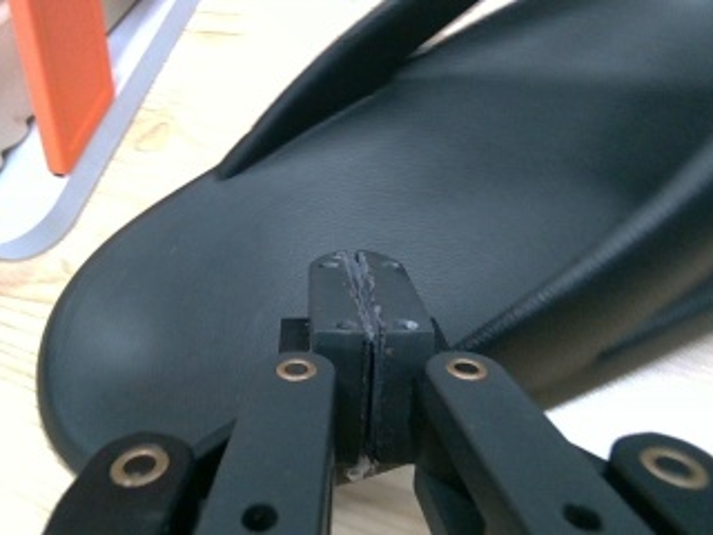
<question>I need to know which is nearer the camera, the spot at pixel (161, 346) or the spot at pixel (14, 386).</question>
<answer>Of the spot at pixel (161, 346) and the spot at pixel (14, 386), the shallower in depth is the spot at pixel (161, 346).</answer>
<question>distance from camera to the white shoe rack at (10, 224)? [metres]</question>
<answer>The white shoe rack at (10, 224) appears at a camera distance of 0.153 meters.</answer>
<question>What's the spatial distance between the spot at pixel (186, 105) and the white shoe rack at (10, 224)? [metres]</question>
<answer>Measured point to point, the spot at pixel (186, 105) and the white shoe rack at (10, 224) are 0.076 meters apart.</answer>
